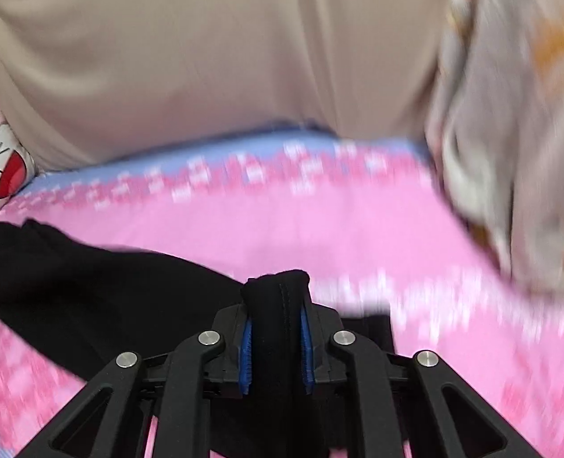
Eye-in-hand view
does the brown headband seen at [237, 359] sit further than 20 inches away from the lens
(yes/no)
No brown headband visible
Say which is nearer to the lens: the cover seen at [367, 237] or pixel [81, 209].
cover seen at [367, 237]
